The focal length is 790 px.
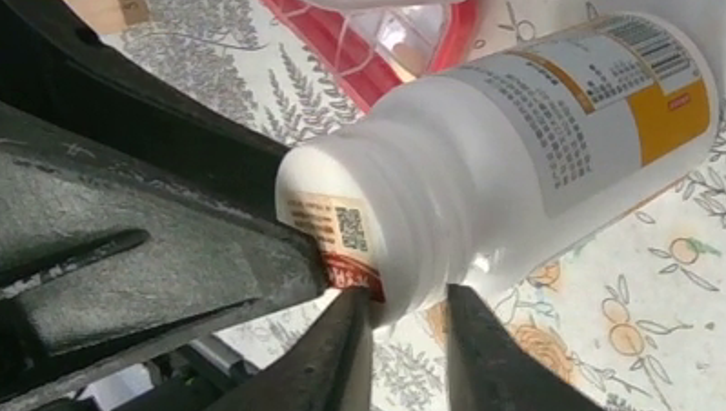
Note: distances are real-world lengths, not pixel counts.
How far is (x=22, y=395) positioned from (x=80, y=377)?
0.52 inches

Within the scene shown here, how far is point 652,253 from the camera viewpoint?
0.228 m

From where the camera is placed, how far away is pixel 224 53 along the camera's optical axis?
1.268 ft

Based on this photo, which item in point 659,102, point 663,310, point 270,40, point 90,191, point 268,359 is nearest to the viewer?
point 90,191

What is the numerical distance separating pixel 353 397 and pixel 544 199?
0.200ft

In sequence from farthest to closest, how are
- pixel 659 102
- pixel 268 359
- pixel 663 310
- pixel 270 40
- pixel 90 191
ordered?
1. pixel 268 359
2. pixel 270 40
3. pixel 663 310
4. pixel 659 102
5. pixel 90 191

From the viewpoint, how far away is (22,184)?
0.156 metres

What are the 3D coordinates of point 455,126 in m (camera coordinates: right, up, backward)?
(0.019, 0.016, -0.156)

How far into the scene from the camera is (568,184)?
16.3 centimetres

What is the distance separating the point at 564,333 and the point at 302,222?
14.5 centimetres

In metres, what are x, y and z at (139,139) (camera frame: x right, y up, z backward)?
(-0.051, 0.015, -0.185)

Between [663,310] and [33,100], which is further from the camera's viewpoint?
[663,310]

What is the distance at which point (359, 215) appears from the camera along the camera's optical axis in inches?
5.75

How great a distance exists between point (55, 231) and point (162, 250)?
0.073ft

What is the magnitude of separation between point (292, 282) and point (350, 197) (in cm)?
2.2

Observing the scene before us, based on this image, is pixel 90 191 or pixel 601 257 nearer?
pixel 90 191

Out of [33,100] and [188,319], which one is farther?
[33,100]

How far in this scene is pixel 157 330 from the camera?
0.164 metres

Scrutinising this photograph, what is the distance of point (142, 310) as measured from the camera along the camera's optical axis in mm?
165

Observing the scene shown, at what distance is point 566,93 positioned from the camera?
0.555 feet

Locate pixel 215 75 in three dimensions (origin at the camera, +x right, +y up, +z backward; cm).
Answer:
(-7.3, 6.5, -40.1)

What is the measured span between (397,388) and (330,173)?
0.785ft

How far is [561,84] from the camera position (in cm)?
17.0
